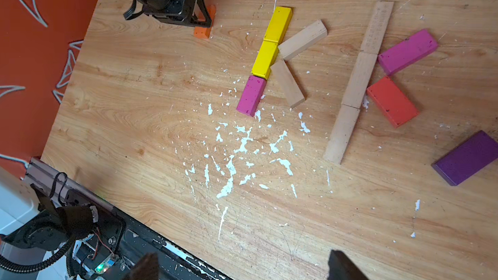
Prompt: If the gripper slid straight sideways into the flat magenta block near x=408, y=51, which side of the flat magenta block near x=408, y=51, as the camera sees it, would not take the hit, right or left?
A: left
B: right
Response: B

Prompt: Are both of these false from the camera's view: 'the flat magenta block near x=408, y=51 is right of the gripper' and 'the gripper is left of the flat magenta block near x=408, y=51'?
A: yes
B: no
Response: B

